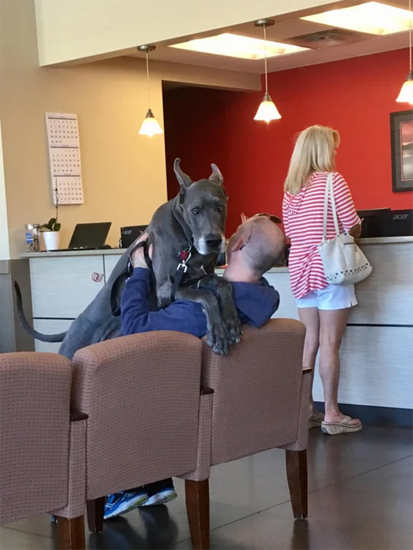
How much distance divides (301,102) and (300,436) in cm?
537

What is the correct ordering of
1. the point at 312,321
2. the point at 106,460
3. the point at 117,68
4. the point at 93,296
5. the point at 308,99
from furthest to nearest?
the point at 308,99, the point at 117,68, the point at 93,296, the point at 312,321, the point at 106,460

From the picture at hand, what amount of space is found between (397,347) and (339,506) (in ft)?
4.51

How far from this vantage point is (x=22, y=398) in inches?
77.9

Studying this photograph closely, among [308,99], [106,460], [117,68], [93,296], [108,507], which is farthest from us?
[308,99]

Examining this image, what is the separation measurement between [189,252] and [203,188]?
0.22 metres

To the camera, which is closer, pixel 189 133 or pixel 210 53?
pixel 210 53

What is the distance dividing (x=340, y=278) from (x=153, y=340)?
5.68 feet

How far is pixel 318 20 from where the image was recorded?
221 inches

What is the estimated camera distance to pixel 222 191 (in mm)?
2680

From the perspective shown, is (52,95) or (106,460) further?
(52,95)

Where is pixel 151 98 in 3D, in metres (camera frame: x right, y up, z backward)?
(-0.46, 1.48, -6.72)

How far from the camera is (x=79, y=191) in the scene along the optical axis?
6164 millimetres

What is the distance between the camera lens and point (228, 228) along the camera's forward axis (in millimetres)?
8164

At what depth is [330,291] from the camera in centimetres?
389

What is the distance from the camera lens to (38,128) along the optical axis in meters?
5.90

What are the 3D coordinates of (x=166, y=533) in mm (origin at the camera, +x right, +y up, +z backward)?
(-137, -877, -2717)

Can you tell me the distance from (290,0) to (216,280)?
2.64 metres

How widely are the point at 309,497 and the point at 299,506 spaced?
0.89 ft

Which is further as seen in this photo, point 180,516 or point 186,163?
point 186,163

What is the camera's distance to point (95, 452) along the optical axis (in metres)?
2.16

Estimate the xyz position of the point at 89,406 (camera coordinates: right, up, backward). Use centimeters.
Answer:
(-31, -35, -213)

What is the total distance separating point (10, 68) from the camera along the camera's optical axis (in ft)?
18.7
